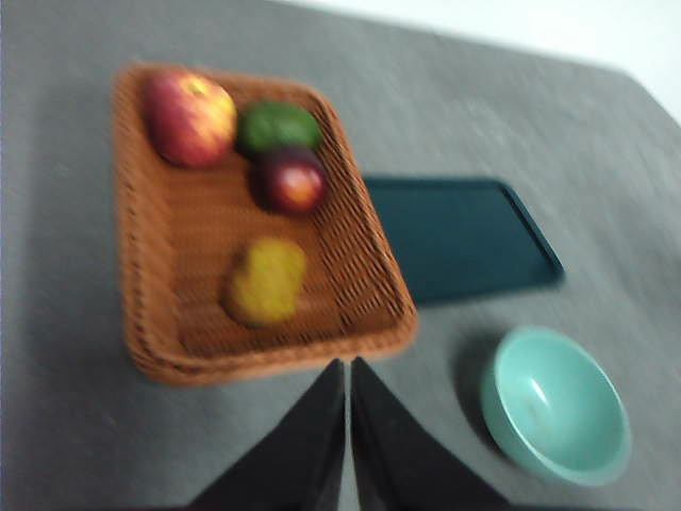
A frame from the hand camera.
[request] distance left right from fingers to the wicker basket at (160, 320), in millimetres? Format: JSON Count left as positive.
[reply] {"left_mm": 121}
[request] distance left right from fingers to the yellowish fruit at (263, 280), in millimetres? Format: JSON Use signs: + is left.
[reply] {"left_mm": 60}
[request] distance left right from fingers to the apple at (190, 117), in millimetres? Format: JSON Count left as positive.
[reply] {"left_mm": 125}
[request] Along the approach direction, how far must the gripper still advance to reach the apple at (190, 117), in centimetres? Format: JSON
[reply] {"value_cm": 29.1}
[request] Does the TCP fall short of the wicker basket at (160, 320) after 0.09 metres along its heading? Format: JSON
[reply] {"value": true}
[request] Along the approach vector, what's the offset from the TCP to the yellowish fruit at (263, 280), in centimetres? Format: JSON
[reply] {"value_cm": 20.2}
